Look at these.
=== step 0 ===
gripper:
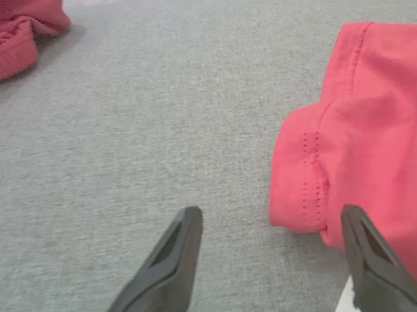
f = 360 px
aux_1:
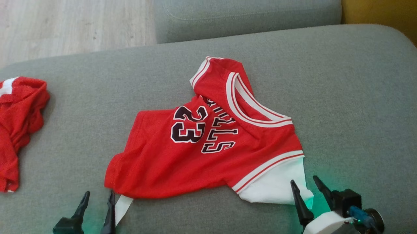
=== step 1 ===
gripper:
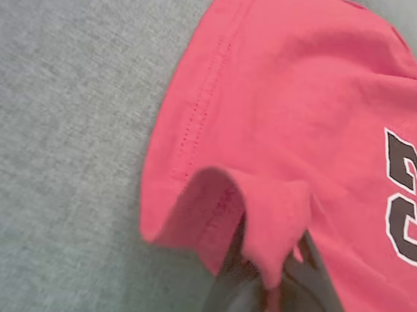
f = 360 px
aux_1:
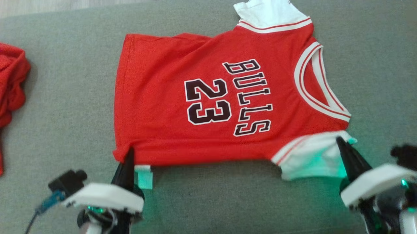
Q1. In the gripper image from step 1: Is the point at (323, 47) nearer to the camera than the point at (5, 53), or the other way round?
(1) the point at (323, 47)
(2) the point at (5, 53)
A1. 2

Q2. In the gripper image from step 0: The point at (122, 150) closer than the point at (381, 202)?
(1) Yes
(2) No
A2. 2

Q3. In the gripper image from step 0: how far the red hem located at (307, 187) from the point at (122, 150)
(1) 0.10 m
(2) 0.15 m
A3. 1

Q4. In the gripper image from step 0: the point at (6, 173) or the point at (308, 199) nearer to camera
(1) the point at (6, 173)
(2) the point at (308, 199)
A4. 2

